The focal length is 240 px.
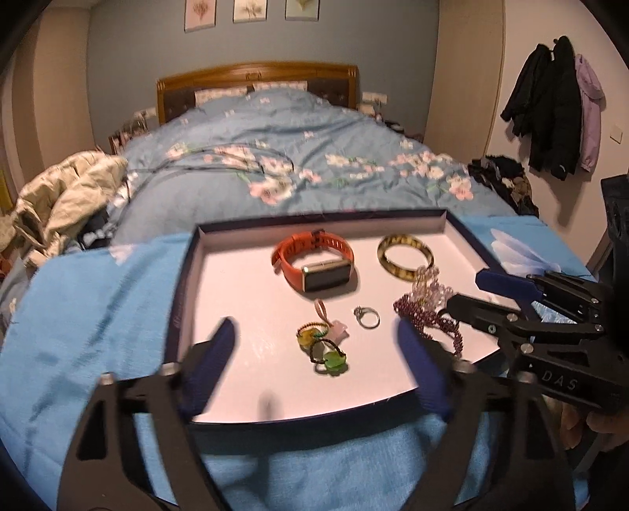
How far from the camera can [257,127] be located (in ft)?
2.887

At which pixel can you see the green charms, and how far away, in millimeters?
(322, 346), 162 millimeters

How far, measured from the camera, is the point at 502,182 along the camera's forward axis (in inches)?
45.58

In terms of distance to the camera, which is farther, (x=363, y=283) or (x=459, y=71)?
(x=459, y=71)

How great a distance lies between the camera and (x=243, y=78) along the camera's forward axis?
1.580 metres

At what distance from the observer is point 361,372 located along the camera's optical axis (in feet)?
0.490

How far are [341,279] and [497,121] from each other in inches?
79.13

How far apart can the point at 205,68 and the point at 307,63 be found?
903mm

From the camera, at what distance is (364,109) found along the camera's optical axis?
2.000 metres

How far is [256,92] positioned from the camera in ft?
5.064

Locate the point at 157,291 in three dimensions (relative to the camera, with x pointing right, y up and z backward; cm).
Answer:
(-14.6, -3.5, -18.7)

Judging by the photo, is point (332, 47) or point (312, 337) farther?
point (332, 47)

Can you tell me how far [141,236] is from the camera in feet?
1.116

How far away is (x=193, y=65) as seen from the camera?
1.437m

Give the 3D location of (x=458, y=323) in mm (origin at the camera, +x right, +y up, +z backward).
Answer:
(121, -59, -174)

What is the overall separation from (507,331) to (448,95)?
250.9 cm

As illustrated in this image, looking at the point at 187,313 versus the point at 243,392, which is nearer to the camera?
the point at 243,392

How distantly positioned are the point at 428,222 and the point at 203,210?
368 millimetres
